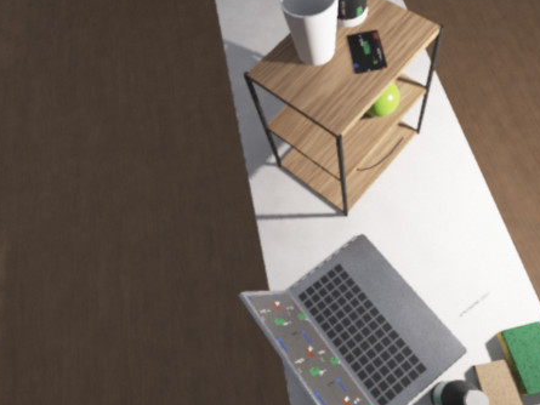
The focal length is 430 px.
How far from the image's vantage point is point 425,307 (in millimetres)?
825

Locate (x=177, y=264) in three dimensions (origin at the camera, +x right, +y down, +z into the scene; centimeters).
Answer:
(-37.4, 25.5, 177.5)

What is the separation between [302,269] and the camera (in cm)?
91.9

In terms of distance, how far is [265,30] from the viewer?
3.988 feet

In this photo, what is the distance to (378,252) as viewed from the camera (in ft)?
2.912

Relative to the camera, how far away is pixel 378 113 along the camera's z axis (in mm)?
799

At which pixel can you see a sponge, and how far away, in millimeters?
[532,358], 732 millimeters

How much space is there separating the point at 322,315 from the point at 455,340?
0.855 ft

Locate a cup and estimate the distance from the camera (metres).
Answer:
[314, 28], 0.628 metres

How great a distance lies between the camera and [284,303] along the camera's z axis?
0.828 m

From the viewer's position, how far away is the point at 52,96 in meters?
2.290

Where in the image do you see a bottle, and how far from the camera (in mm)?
(459, 399), 602 mm

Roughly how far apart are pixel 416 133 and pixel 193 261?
1096 millimetres

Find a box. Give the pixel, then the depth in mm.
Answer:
(499, 389), 735 mm

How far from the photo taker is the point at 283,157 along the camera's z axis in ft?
3.411

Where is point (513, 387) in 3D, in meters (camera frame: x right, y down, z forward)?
(0.437, 0.332, 0.732)

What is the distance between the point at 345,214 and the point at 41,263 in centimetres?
151.5

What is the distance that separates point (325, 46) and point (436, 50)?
0.218m
